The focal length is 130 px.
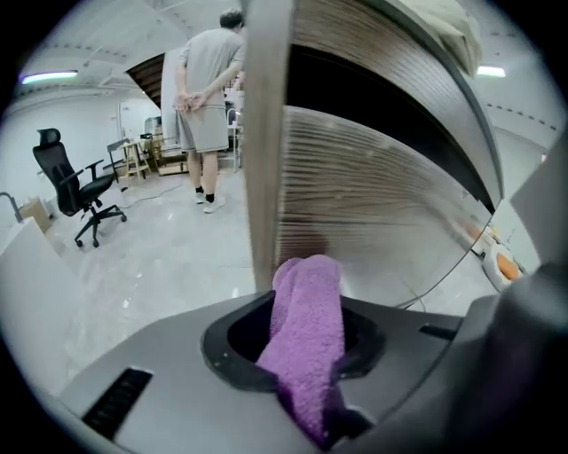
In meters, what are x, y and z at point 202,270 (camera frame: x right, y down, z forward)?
(-0.462, 0.247, 0.659)

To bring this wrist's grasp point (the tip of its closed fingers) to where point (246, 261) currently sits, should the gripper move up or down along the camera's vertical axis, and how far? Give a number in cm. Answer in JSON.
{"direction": "down", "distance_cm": 15.2}

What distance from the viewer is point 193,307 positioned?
496 millimetres

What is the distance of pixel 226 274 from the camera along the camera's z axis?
66.2 cm

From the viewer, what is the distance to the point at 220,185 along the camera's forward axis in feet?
5.226

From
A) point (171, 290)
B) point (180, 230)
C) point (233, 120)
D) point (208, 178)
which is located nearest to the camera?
point (171, 290)

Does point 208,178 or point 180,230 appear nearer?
point 180,230

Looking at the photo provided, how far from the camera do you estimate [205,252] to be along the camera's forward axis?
2.491ft

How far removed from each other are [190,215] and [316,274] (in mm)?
1289

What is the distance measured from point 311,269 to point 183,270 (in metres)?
0.840

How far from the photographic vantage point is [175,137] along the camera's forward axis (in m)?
1.826

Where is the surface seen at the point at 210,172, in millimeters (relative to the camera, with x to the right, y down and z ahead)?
(-681, -486, 1083)

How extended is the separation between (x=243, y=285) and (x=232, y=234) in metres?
0.402

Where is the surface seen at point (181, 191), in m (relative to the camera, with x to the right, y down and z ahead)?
(-1.316, -0.439, 1.420)

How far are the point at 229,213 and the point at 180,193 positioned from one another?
870 mm

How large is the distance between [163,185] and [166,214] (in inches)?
38.56

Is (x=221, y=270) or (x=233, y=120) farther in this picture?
(x=233, y=120)

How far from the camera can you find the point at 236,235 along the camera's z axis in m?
0.907

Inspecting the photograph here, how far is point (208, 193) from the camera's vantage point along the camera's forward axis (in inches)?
44.90

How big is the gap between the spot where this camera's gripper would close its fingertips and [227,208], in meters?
1.212

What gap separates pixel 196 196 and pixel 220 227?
582 millimetres

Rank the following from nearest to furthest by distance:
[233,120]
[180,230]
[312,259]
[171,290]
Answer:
[312,259] → [171,290] → [180,230] → [233,120]

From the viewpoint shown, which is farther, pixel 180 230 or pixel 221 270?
pixel 180 230

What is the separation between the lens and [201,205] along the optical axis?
1193 millimetres

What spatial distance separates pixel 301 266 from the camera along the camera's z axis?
97 mm

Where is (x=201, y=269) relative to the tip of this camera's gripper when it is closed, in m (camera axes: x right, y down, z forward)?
(-0.484, 0.191, 0.553)
